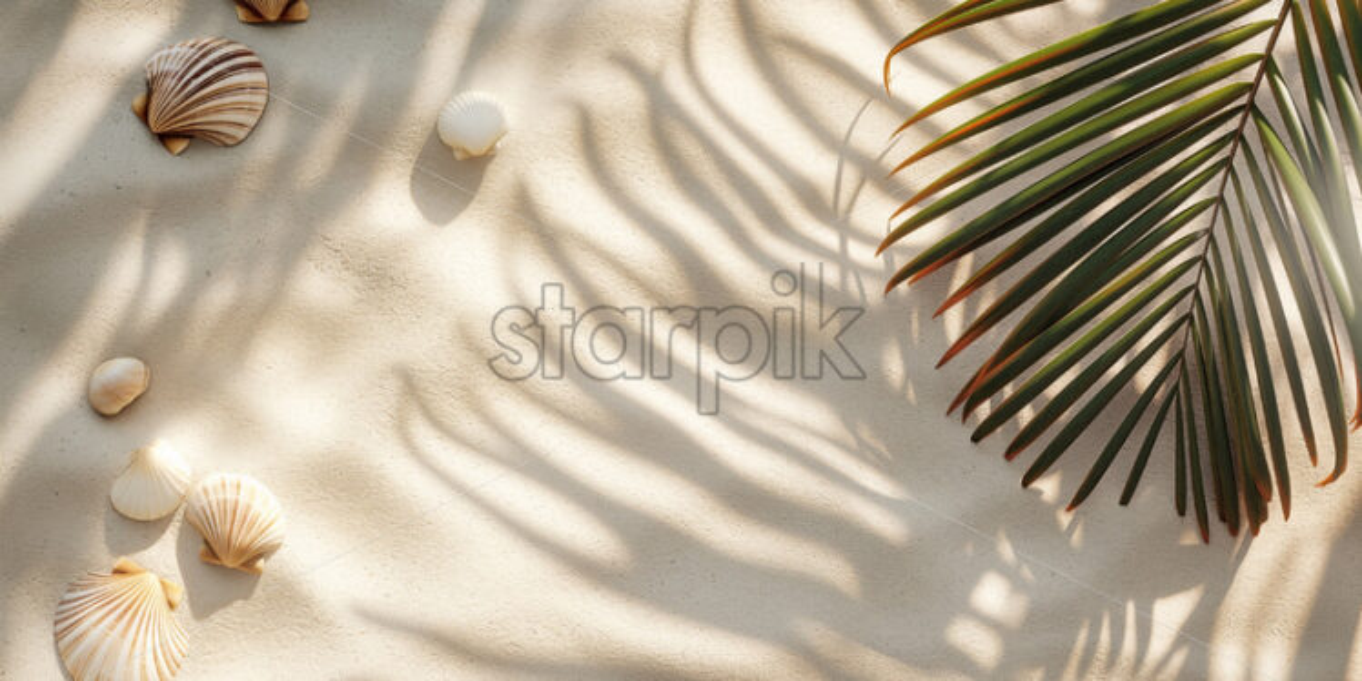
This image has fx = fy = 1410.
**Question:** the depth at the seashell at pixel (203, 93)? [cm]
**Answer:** 60.3

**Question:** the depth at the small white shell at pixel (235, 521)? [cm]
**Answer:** 58.9

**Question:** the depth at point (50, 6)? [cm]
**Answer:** 61.4

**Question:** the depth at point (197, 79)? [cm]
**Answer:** 60.6

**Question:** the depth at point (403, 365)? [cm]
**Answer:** 62.2

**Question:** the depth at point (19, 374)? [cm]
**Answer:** 60.5

